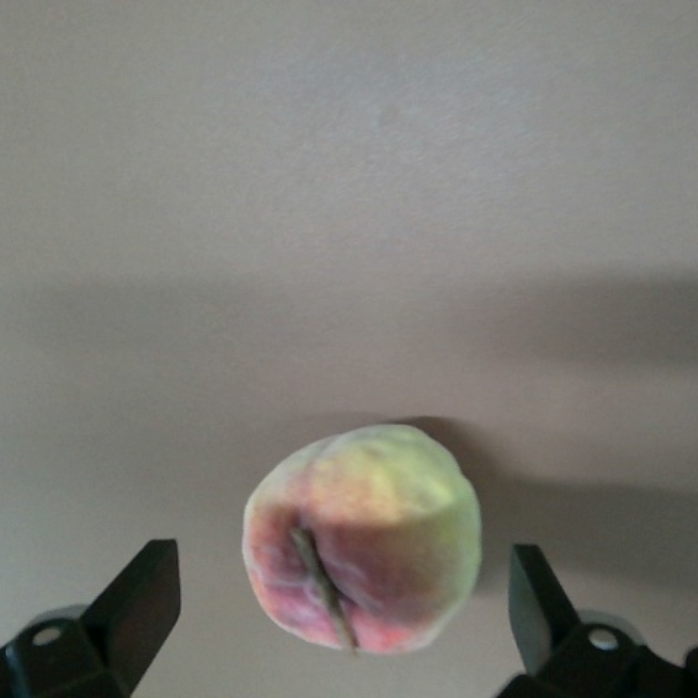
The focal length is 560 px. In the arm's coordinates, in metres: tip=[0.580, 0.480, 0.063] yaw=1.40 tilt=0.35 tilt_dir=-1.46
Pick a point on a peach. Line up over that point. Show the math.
Peach: pixel (364, 553)
Going straight down, the gripper lands at: (349, 556)
Gap right in the image: about 0.005 m
Gap up in the image: about 0.002 m
Image right, in the arm's axes = (cos(yaw), sin(yaw)) = (cos(1.40), sin(1.40)) = (0.170, 0.985)
Image up, in the arm's axes = (-sin(yaw), cos(yaw)) = (-0.985, 0.170)
Move = gap right * image right + gap up * image up = 0.005 * (0.170, 0.985) + 0.002 * (-0.985, 0.170) = (-0.001, 0.005) m
Target = tip + move = (0.580, 0.480) + (-0.001, 0.005) = (0.579, 0.485) m
Length of the move = sqrt((-0.001)^2 + 0.005^2) = 0.005 m
Lined up already (within 0.02 m)? 0.005 < 0.02, so yes
